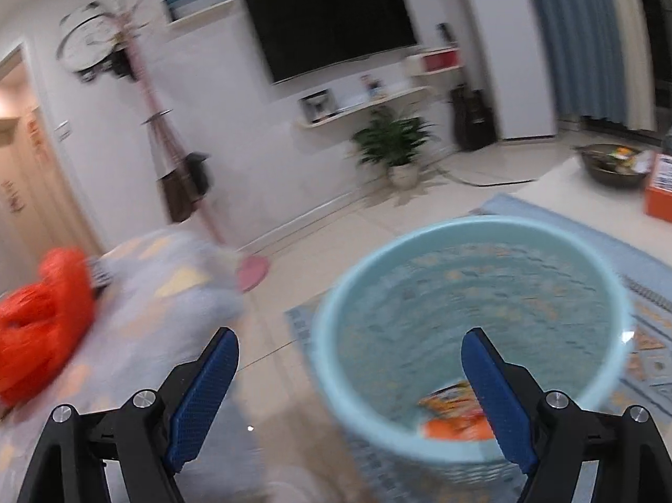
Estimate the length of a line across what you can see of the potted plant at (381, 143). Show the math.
True span ~ 42.0 cm
Endpoints: (354, 134), (417, 155)
Span in the image = sqrt((417 - 354)**2 + (155 - 134)**2) = 66 px
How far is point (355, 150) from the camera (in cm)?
203.7
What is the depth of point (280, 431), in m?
0.787
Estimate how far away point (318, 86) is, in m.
1.790
